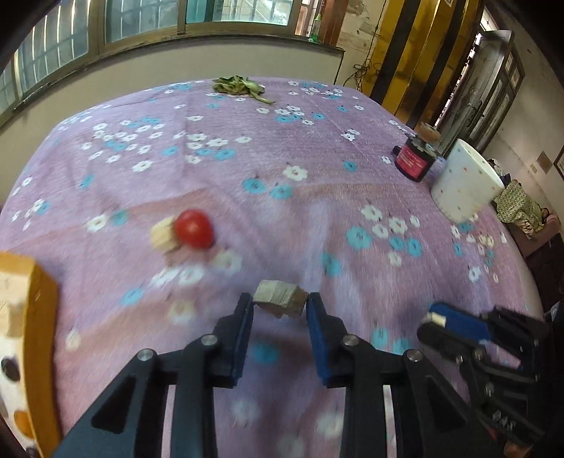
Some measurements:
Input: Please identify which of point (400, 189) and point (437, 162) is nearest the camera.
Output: point (400, 189)
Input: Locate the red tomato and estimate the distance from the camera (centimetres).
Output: (194, 228), 14.6 cm
